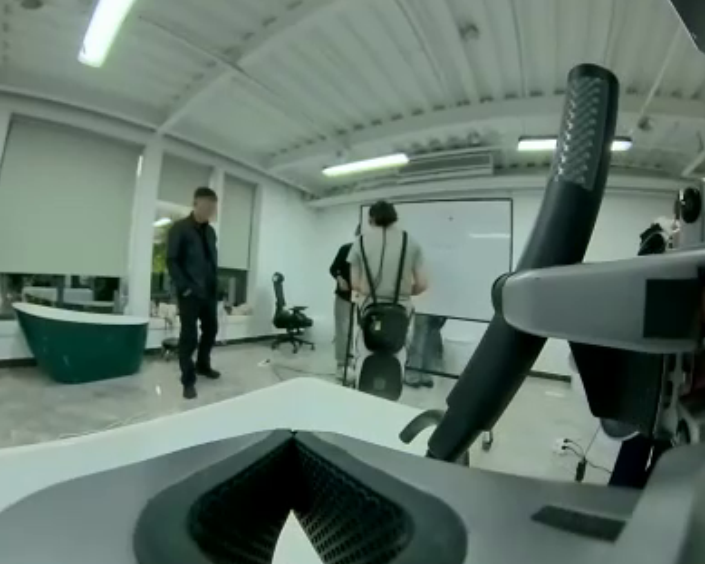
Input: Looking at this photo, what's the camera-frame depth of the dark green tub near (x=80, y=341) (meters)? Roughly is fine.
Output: Roughly 1.39 m from the viewpoint.
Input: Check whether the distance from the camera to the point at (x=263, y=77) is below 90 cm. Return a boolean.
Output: false
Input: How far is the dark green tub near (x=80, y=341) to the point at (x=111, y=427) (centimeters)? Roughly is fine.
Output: Just about 83 cm.
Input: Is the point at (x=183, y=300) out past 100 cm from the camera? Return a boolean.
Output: true
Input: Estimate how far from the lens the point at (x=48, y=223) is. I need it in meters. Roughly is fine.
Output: It's roughly 1.58 m from the lens.
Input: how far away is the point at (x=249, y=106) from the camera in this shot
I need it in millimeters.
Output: About 2435 mm from the camera.
